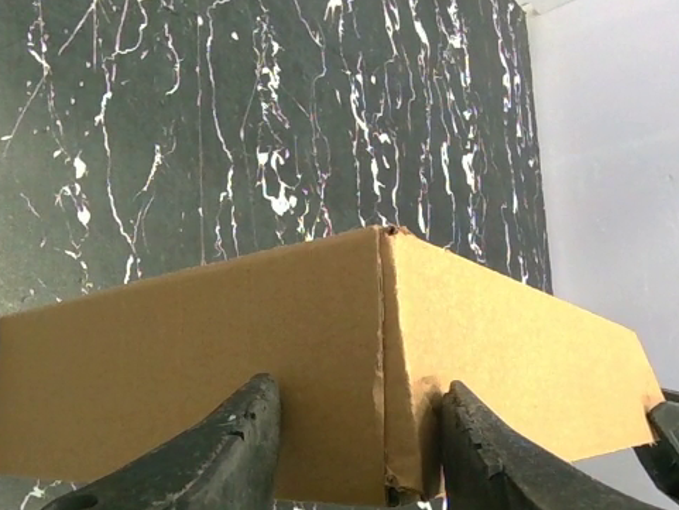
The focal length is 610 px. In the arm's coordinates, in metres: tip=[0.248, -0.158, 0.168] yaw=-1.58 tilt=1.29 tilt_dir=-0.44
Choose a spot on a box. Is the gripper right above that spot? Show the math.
Box: at (357, 312)
Spot straight below the gripper: (356, 390)
Offset right in the picture ≈ -0.012 m
Offset up in the picture ≈ 0.016 m
Picture right, in the arm's axes = (cos(yaw), sin(yaw)) = (cos(-1.58), sin(-1.58)) = (-0.009, -1.000)
Picture up, in the arm's axes = (-sin(yaw), cos(yaw)) = (1.000, -0.009)
Move = offset right × picture right + offset up × picture up = -0.012 × (-0.009, -1.000) + 0.016 × (1.000, -0.009) = (0.016, 0.012) m
Target = tip + move = (0.248, -0.158) + (0.016, 0.012) = (0.264, -0.146) m
Length of the move = √(0.016² + 0.012²) = 0.02000 m
Lined up (within 0.02 m)? 0.02000 ≥ 0.02, so no
